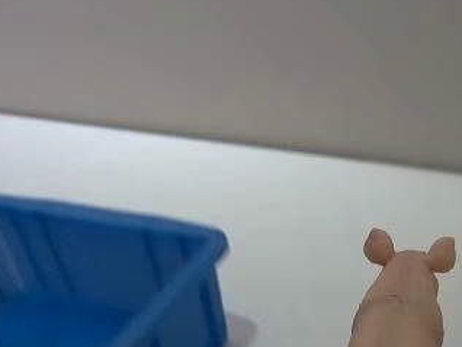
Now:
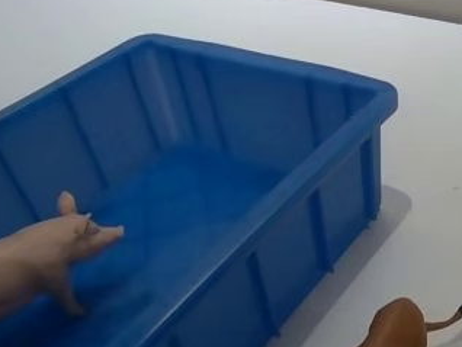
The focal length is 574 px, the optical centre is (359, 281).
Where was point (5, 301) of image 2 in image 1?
out of view
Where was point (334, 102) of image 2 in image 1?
[172, 247]
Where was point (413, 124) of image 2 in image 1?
[255, 251]
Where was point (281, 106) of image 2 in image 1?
[122, 253]
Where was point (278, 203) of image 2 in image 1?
out of view
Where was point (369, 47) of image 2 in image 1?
[213, 180]
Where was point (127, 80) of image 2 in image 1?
out of view
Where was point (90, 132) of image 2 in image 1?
out of view
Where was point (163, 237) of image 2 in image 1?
out of view
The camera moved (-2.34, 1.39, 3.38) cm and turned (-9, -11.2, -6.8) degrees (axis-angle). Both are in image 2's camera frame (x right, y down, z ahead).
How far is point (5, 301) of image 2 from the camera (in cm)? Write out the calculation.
In image 1: out of view, so can't triangulate
Depth: about 24.4 cm
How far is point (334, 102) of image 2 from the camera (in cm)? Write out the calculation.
In image 1: (172, 247)
Lens distortion: small
Without the rotation = (172, 247) rotated by (9, 11.2, 6.8) degrees = (298, 143)
Shift in y = 143 - 102 = 41 px
Pixels from centre = 143 - 281 = -138 px
Depth = (focal length * move down - pixels from centre * move ahead) / shift = (574 * 1.39 - (-138) * 3.38) / 41 = (797.86 - (-466.44)) / 41 = 1264.3 / 41 = 30.8 cm
